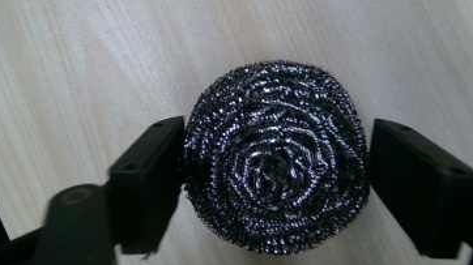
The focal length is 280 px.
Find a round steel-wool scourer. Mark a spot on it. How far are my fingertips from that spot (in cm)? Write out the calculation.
Where the fingertips would meet: pixel (271, 135), depth ≈ 11.2 cm
Round steel-wool scourer: pixel (275, 145), depth ≈ 7.7 cm
Forward = object depth − fingertip depth = 7.7 − 11.2 = -3.5 cm
Right of the fingertips ≈ -0.2 cm
Down from the fingertips ≈ 0.0 cm
Distance = √(forward² + right² + down²) = √((-3.5)² + (-0.2)² + 0.0²) = 3.5 cm
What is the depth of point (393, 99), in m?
0.11
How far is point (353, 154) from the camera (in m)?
0.08
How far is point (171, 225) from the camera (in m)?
0.12
